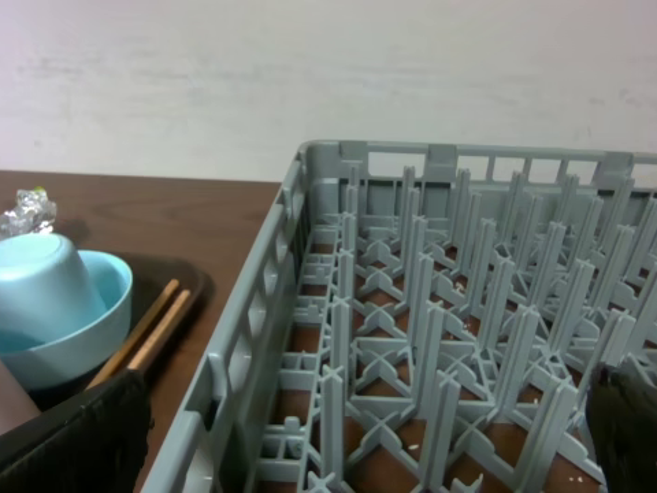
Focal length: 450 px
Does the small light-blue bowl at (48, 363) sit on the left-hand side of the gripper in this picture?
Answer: yes
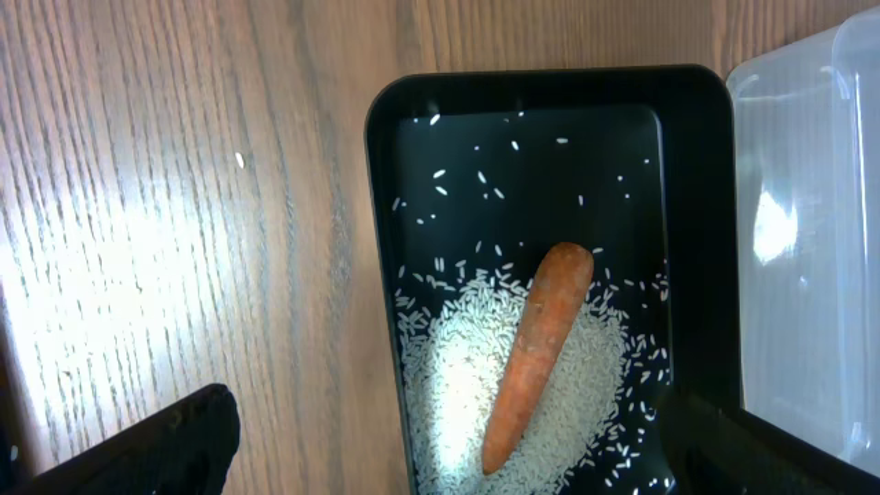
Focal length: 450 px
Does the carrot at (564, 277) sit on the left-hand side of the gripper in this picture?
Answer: no
